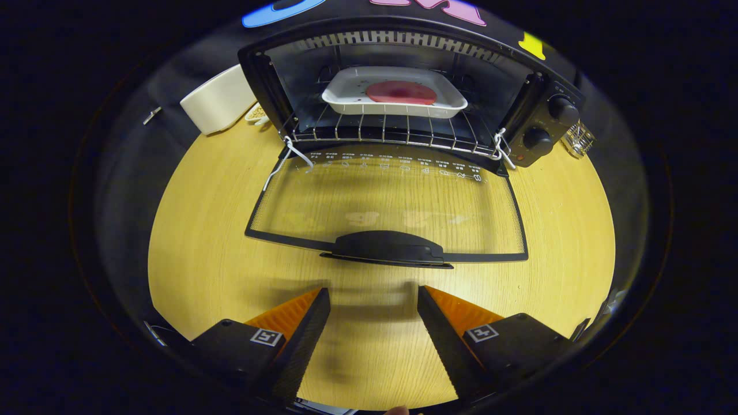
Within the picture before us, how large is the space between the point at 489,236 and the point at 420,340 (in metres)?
0.149

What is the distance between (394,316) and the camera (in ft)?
0.515

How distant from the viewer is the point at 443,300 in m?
0.116

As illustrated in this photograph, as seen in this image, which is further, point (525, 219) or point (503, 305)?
point (525, 219)

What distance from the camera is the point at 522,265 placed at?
16.8 cm

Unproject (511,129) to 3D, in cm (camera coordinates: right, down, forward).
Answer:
(15.1, -10.7, 14.5)

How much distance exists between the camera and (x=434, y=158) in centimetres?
22.2

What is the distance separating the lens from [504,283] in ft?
0.534

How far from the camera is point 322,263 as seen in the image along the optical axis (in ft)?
0.588

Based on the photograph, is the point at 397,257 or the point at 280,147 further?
the point at 280,147

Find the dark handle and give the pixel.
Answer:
[388,249]

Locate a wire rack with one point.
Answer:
[391,129]

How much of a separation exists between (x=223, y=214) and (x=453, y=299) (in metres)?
0.292

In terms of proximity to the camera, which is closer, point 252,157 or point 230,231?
point 230,231

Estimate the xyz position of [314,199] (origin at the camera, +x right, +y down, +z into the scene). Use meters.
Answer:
(-0.067, -0.020, 0.204)

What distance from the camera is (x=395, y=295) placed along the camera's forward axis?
0.166 m

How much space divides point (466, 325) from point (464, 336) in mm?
13

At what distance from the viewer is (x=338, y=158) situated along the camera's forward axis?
22.6 cm

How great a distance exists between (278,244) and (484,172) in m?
0.271

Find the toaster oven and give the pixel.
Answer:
(404, 97)
